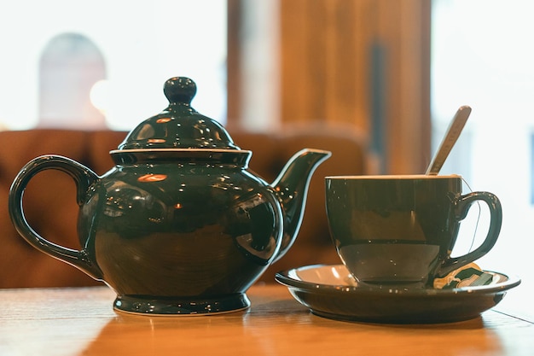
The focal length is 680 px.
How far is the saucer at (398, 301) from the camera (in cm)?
50.5
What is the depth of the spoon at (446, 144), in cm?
58.5
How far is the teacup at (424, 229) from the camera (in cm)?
53.3
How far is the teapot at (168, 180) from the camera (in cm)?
54.4
